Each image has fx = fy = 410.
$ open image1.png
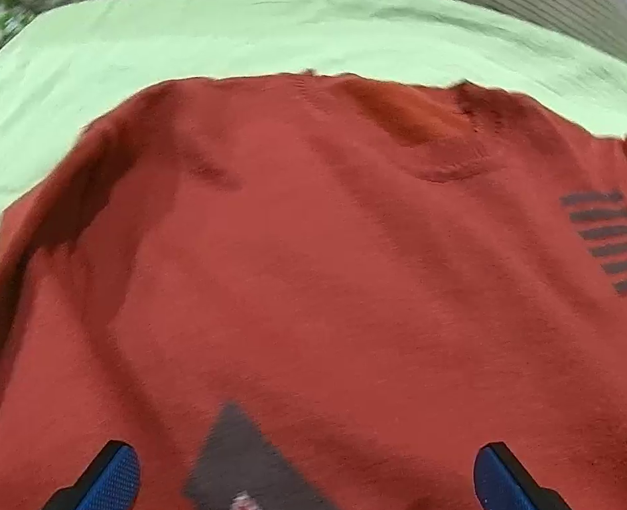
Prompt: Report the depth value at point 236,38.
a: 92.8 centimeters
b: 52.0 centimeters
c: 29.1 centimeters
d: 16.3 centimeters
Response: c

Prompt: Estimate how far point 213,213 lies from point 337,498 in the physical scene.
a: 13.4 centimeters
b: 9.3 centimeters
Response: a

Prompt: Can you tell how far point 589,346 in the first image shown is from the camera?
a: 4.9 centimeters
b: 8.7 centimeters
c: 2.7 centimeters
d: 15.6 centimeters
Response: d

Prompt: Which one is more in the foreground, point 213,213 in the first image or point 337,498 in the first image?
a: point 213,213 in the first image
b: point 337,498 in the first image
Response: b

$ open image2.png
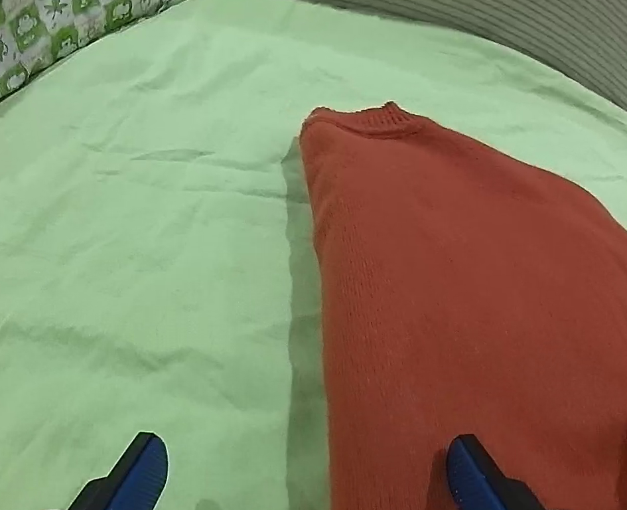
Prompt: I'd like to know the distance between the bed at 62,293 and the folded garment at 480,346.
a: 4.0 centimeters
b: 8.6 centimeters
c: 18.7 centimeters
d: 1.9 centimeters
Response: c

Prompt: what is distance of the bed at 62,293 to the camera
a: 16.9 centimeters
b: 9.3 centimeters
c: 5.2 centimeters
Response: a

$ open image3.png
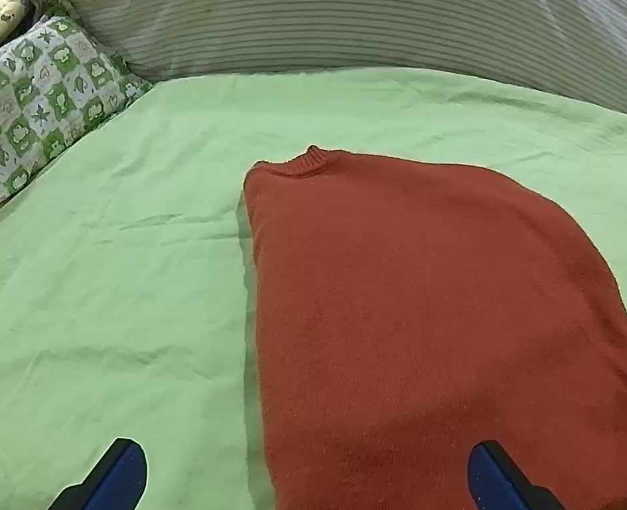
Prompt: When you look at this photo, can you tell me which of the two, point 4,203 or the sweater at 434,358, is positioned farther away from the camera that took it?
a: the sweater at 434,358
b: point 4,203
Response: b

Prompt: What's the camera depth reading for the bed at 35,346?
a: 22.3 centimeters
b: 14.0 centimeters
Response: a

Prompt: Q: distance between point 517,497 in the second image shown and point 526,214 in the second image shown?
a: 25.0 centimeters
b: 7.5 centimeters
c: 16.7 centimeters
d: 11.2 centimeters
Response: c

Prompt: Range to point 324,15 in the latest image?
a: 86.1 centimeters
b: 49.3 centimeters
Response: b

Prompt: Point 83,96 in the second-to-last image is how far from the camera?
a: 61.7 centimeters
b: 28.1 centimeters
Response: b

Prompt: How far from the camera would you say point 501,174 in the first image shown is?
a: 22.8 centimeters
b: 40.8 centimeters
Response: a

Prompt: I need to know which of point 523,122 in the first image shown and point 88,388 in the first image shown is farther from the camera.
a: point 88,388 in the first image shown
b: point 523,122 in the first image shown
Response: b

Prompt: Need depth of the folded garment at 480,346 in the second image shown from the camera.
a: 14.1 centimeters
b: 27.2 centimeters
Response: a

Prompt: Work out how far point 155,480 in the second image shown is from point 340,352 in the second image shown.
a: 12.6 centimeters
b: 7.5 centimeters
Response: b

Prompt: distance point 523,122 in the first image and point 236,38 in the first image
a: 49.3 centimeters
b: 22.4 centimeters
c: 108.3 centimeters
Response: b

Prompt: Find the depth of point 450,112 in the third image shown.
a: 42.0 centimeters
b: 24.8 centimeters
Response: a

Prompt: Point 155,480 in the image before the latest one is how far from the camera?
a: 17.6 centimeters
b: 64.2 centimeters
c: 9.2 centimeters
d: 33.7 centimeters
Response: c

